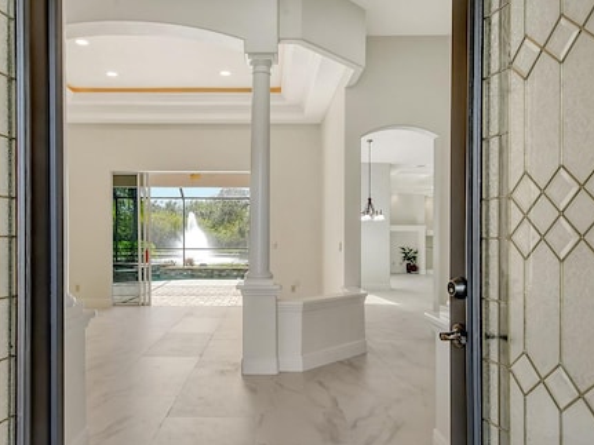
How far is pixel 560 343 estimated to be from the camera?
1.03m

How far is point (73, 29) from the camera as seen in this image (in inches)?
136

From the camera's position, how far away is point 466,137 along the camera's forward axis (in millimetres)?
1324

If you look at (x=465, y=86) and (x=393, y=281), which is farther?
(x=393, y=281)

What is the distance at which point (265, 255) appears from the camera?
12.1 feet

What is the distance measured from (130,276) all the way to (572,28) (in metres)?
7.03

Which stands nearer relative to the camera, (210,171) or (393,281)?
(210,171)

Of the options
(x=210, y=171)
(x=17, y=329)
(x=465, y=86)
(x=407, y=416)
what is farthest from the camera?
(x=210, y=171)

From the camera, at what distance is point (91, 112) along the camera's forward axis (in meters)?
6.80

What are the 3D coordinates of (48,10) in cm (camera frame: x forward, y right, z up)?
(118, -68, 58)

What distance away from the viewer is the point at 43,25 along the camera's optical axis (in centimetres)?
116

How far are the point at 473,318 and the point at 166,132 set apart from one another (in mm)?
6763

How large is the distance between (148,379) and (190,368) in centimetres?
43

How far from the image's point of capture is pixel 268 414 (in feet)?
8.97

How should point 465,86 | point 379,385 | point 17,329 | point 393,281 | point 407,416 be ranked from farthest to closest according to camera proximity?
point 393,281 → point 379,385 → point 407,416 → point 465,86 → point 17,329

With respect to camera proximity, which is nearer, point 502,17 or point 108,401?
point 502,17

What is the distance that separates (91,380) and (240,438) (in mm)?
1584

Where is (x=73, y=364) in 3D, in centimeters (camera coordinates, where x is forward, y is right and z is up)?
(200, -108, -69)

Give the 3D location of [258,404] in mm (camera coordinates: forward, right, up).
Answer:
(2891, -263, -1222)

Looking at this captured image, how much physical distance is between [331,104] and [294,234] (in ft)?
7.37

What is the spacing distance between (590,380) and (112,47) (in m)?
5.47

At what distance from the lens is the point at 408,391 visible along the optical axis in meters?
3.24

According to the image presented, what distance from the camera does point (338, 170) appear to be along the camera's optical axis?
555 centimetres
